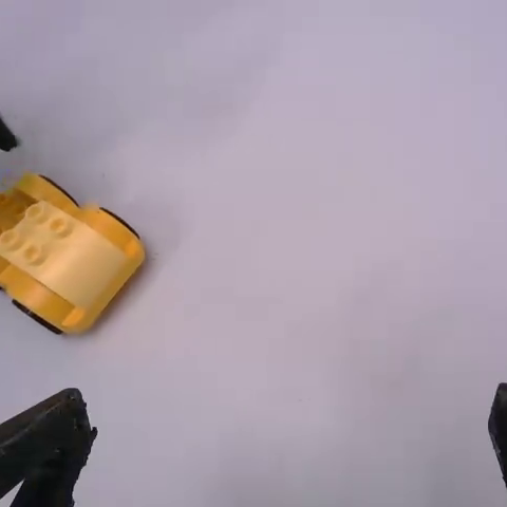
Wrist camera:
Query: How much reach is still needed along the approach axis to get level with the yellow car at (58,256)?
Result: About 3.6 inches
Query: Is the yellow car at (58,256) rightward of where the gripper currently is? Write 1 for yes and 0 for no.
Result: 0
